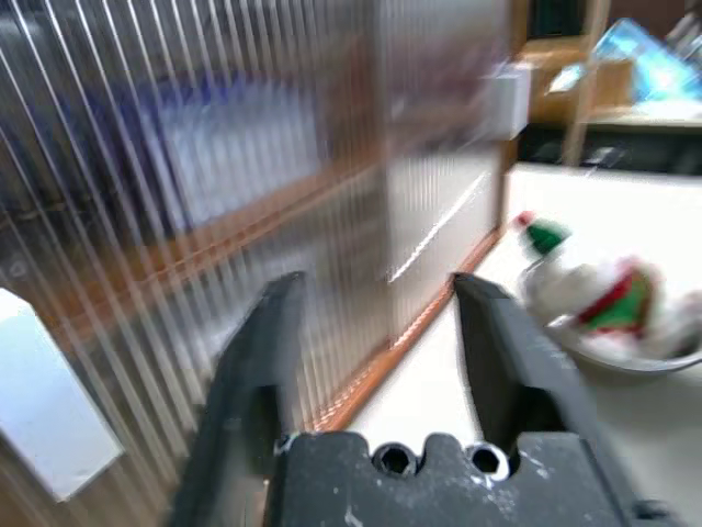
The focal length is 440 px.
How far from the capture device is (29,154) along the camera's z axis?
0.408 feet

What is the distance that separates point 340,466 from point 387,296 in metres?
0.249

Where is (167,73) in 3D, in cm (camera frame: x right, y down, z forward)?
(-6.7, -7.1, 15.4)

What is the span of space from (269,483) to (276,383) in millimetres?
22

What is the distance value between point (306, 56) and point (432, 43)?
0.132 meters

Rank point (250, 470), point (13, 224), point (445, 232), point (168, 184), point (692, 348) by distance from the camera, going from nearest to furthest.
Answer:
point (250, 470) < point (13, 224) < point (168, 184) < point (692, 348) < point (445, 232)

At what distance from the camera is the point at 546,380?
78 mm

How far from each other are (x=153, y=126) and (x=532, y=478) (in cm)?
15.7

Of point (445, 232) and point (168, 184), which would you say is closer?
point (168, 184)

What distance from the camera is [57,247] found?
135mm

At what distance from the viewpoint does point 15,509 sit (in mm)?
136

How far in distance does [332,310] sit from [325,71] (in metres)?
0.133

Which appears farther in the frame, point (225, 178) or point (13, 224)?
point (225, 178)

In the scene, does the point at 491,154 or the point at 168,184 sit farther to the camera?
the point at 491,154

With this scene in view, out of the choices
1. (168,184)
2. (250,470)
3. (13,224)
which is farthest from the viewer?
(168,184)

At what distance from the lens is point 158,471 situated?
7.09 inches

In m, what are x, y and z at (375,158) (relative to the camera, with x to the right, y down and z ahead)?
(0.015, -0.068, 0.269)

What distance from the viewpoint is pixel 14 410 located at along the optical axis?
0.119 meters

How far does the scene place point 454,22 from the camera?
31.9cm

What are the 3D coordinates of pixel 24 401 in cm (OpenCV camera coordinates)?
(-9.3, 3.8, 12.0)

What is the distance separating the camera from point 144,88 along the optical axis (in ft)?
0.487

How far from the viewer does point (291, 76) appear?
202mm

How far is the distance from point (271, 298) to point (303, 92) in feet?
0.467
